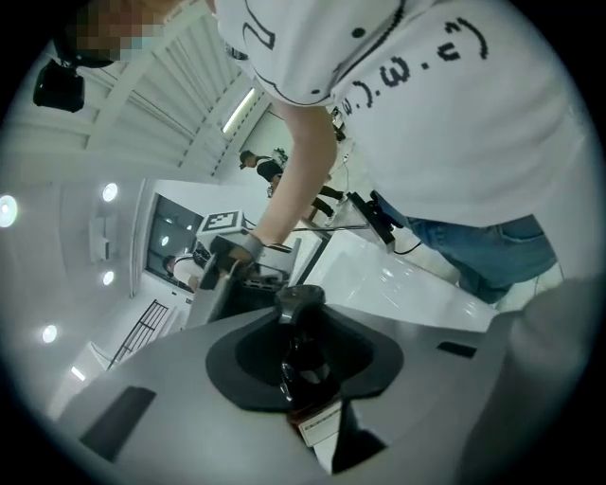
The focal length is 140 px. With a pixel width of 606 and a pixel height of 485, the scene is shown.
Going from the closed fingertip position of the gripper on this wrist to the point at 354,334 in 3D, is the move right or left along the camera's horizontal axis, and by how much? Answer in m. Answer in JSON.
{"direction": "right", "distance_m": 0.018}

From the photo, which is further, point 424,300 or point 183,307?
point 183,307

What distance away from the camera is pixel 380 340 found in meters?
0.051

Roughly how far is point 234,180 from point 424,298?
480.9 centimetres

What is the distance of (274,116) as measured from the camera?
12.338ft

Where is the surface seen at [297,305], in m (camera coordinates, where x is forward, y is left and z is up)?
(0.084, 0.002, -0.042)

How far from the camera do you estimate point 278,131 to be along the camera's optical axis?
3.948 metres

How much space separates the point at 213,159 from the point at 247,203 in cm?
162.6

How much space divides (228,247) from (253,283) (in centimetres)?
5.8

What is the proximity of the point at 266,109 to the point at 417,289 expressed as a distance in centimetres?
562.2

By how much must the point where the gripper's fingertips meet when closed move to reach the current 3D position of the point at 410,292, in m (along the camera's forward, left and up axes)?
(0.163, -0.247, -0.072)

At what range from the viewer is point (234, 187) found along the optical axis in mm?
4044

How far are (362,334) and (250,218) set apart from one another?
474.3cm

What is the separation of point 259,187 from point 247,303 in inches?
181.57

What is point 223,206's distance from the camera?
162.31 inches

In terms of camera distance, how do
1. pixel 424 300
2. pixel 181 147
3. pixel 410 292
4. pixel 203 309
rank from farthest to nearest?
pixel 181 147 > pixel 410 292 > pixel 424 300 > pixel 203 309

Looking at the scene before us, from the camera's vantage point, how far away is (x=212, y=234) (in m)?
0.170

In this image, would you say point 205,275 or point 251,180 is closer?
point 205,275

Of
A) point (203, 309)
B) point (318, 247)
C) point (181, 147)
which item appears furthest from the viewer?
point (181, 147)

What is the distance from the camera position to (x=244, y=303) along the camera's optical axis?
0.542 ft

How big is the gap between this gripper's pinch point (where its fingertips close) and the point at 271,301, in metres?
0.087

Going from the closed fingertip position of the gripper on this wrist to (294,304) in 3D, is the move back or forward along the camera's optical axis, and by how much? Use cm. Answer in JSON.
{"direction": "back", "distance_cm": 2.5}

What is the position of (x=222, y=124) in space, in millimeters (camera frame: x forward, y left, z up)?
(2479, 1791, 2599)

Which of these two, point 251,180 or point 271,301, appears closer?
point 271,301

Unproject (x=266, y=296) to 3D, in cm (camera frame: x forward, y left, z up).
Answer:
(18.0, 4.6, -7.7)

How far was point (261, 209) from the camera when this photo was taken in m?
4.469

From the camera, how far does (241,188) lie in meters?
4.124
